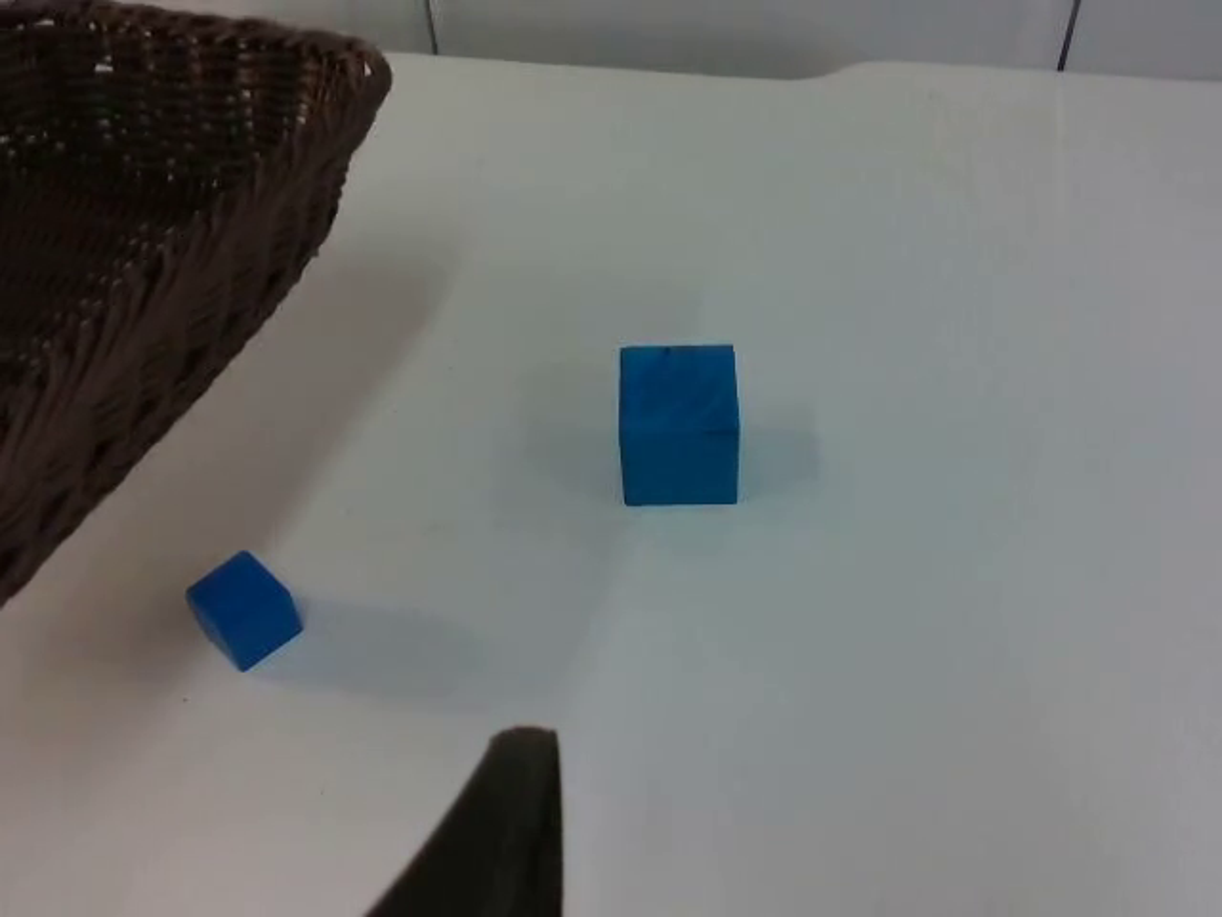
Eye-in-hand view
Does the small blue block seen at <676, 390> measure narrower than 20 millimeters? no
If the robot picked up the small blue block seen at <676, 390>, which horizontal direction would it need to carry it to reach the basket seen at <180, 144>? left
Should the basket seen at <180, 144> go down or up in the frame in order to reach the small blue block seen at <676, 390>? down
